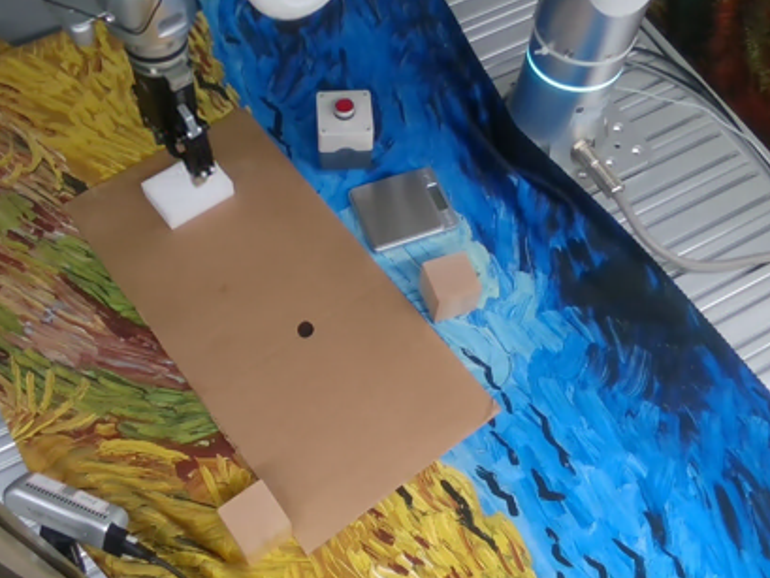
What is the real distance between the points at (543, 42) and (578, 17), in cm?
7.4
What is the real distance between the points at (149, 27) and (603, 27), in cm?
50.6
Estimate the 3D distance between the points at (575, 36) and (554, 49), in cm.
3.9
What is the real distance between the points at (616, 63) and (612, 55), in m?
0.023
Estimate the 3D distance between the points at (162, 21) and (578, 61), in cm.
49.3
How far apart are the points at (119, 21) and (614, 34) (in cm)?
55.4
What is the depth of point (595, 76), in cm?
106.3
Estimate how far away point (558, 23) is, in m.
1.017
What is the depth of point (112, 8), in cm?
85.6
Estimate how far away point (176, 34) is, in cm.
89.1
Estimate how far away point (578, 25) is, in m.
0.998
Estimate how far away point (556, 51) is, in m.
1.048
